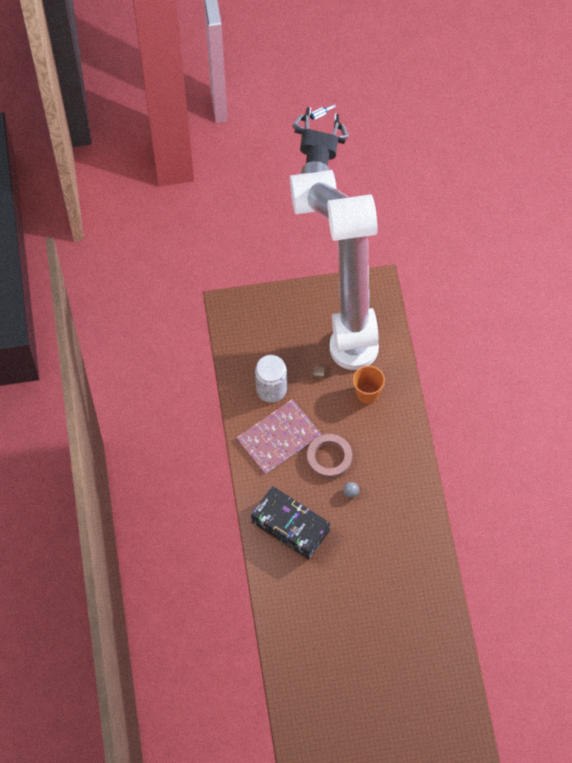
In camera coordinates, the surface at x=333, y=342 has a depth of 15.5 feet.
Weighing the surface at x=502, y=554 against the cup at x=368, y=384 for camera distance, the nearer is the cup at x=368, y=384.
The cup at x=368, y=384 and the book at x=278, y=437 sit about 0.9 feet from each other.
